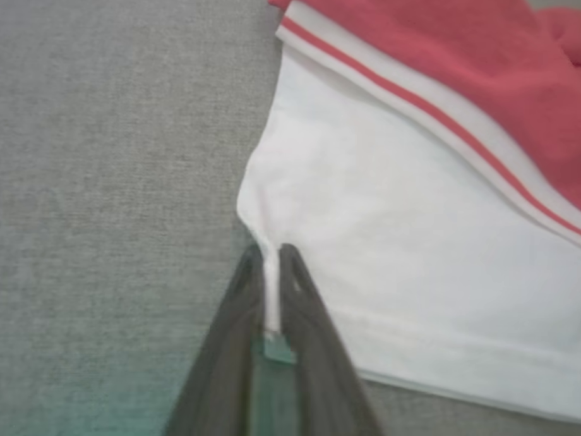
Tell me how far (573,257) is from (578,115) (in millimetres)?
50

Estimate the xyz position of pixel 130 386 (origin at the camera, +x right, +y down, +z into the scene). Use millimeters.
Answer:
(-43, 46, 78)

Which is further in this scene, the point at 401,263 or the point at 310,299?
the point at 401,263

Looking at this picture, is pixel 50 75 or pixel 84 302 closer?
pixel 84 302

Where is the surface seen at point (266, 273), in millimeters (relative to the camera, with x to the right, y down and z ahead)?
(-7, 16, 91)

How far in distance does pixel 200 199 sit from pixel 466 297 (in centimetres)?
9.4

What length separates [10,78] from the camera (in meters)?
0.115

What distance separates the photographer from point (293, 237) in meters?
0.102

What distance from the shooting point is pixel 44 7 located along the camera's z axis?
0.140 meters

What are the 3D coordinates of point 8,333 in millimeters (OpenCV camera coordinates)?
(-79, 32, 77)

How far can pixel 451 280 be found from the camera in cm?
10.5

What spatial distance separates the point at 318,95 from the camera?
0.421 ft

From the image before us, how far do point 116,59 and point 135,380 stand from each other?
127 mm

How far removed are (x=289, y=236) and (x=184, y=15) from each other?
12.7cm

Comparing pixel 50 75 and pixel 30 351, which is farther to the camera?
pixel 50 75

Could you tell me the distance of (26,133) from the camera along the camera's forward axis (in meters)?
0.104

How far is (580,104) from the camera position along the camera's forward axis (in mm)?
112

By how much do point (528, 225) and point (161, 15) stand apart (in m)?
0.185

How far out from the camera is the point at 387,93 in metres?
0.126

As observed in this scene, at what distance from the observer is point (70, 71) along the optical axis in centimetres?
12.1

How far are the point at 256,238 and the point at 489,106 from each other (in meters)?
0.101
